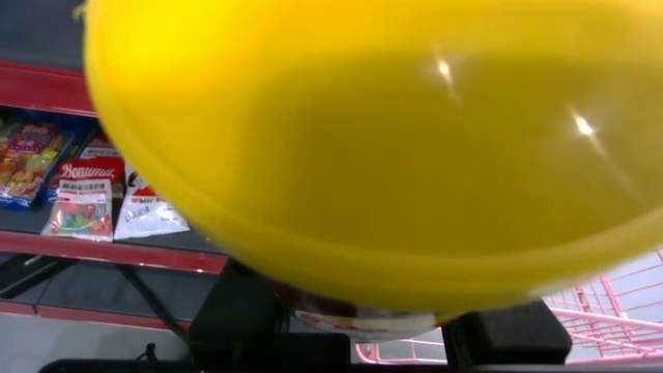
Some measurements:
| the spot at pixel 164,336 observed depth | 100.5 cm |
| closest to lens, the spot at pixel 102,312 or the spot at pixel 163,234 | The spot at pixel 163,234 |
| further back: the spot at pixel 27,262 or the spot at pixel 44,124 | The spot at pixel 27,262 |
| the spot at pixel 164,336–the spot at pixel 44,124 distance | 65.1 cm |
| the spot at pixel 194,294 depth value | 98.6 cm |
